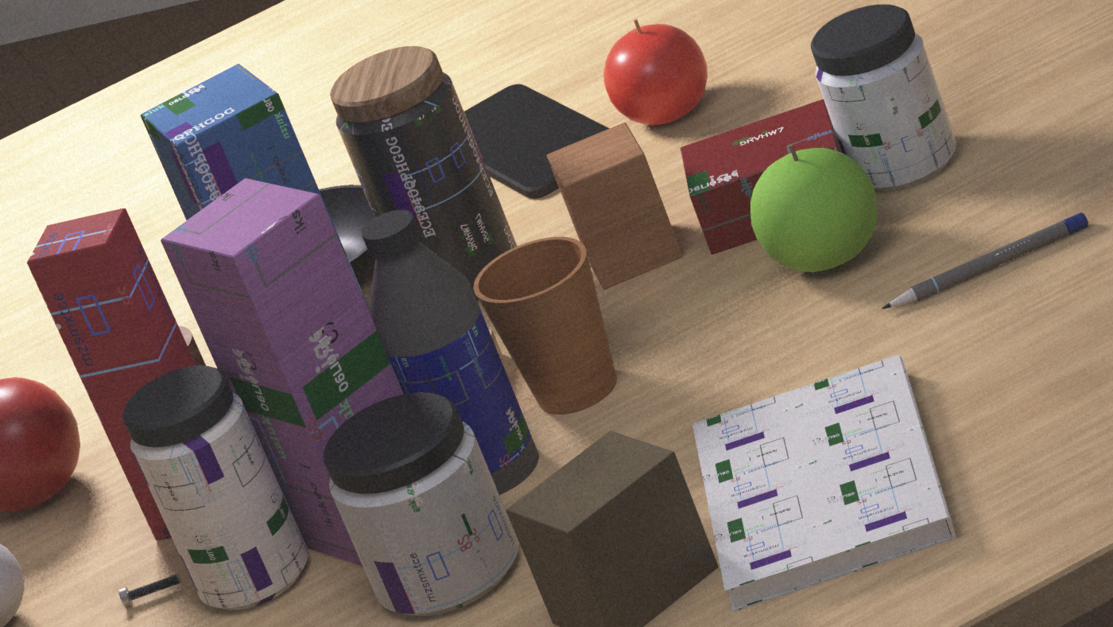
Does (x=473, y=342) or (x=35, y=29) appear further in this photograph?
(x=35, y=29)

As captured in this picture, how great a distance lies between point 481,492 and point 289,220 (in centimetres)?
17.8

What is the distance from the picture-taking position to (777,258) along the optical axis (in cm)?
231.9

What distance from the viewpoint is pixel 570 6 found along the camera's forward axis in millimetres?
2784

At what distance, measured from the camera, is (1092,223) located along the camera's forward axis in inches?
89.59

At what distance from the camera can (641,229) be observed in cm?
239.5

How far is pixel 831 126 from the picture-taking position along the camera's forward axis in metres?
2.395

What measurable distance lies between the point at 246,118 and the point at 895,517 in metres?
0.496

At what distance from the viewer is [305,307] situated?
216.1 centimetres

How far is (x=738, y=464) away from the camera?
2153 millimetres

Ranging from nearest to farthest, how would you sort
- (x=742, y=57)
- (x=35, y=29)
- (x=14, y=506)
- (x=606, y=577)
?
(x=606, y=577), (x=14, y=506), (x=742, y=57), (x=35, y=29)

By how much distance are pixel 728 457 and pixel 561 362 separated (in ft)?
0.491

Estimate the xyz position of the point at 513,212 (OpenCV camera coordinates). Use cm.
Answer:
(-2.7, -6.4, 253.9)

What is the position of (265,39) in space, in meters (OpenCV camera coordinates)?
(-0.213, -0.200, 2.920)

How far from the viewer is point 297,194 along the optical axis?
2163 millimetres

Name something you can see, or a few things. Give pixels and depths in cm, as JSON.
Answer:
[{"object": "jar", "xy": [883, 96], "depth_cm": 235.2}]

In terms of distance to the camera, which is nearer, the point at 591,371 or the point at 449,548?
the point at 449,548

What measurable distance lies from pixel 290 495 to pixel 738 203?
34.0 centimetres
